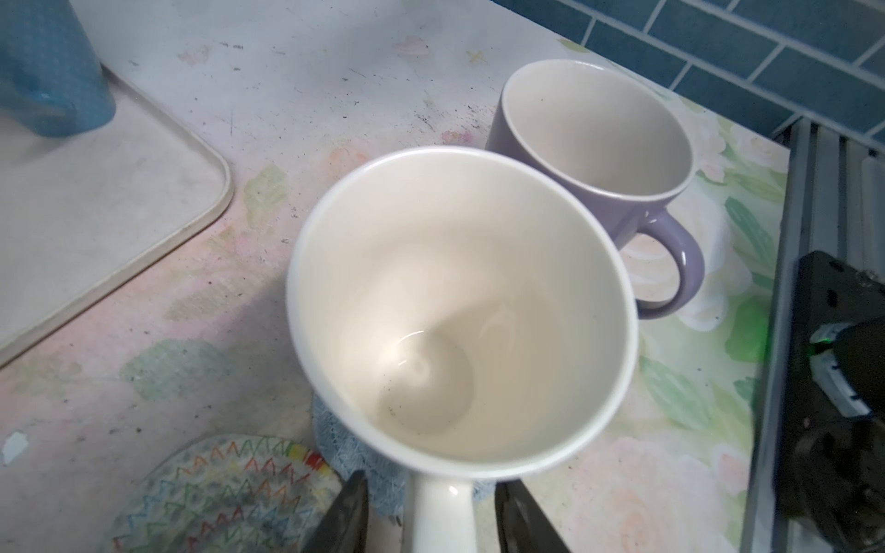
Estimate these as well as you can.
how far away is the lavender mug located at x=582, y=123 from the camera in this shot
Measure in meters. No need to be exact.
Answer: The camera is 0.17 meters from the lavender mug located at x=582, y=123.
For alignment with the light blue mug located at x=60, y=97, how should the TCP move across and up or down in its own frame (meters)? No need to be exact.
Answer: The alignment correction needed for the light blue mug located at x=60, y=97 in the tool frame is 0.23 meters left and 0.11 meters up.
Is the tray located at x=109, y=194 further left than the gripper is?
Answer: Yes
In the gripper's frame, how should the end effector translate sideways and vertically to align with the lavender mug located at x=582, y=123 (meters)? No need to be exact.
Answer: The in-plane displacement from the gripper axis to the lavender mug located at x=582, y=123 amounts to 0.08 meters right and 0.09 meters up.
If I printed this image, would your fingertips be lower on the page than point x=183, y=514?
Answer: No.
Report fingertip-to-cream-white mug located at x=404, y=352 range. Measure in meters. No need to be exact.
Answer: It's 0.08 meters.
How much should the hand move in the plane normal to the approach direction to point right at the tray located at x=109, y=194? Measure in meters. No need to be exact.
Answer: To line the gripper up with the tray located at x=109, y=194 in its own frame, it should move 0.20 meters left and 0.06 meters up.
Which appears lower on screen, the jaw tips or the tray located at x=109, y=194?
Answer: The jaw tips are lower in the picture.
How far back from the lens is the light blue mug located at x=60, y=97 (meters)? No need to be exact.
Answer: Maybe 0.20 meters.
